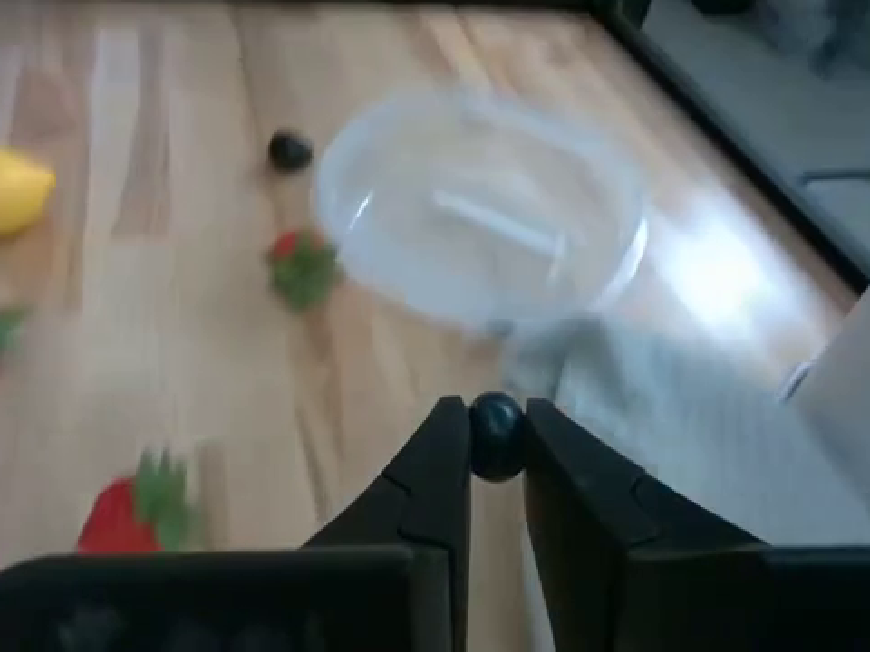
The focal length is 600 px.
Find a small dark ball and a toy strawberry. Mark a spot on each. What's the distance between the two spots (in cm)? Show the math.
Small dark ball: at (497, 413), depth: about 10.6 cm
Toy strawberry: at (303, 256), depth: about 28.1 cm
Offset in the image plane: about 9.3 cm
Depth offset = 28.1 - 10.6 = 17.5 cm
Straight-line distance = sqrt(offset in the image plane^2 + depth offset^2) = sqrt(9.3^2 + 17.5^2) = 19.8 cm
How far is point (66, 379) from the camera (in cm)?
24.9
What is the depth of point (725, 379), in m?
0.228
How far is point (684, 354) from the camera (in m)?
0.236
